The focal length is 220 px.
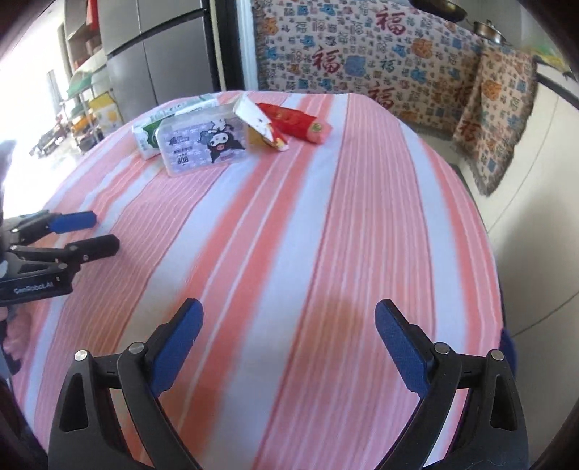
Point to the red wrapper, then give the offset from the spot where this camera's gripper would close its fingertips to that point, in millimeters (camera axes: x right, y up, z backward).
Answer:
(294, 123), offset (8, 170, -105)

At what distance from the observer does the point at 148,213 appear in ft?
0.576

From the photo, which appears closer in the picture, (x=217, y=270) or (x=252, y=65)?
(x=217, y=270)

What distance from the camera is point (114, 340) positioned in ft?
0.344

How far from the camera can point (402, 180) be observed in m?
0.191

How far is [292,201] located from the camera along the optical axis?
179mm

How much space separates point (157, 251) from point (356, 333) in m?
0.150

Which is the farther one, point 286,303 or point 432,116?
point 432,116

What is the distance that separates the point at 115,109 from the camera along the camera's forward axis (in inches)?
40.79

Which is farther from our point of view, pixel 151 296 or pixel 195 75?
pixel 195 75

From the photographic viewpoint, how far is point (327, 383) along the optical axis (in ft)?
0.316

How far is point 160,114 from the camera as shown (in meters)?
0.224

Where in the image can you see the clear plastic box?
(205, 145)

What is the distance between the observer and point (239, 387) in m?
0.096

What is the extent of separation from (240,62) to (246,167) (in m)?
0.846

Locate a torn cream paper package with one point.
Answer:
(261, 125)

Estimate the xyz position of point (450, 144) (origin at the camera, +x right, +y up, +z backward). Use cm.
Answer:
(71.5, 41.0, -72.2)

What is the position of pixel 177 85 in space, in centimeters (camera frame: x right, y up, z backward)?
(-56.0, 78.6, -84.2)

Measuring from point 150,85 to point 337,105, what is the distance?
119.4 centimetres

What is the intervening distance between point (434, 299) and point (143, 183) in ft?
0.951
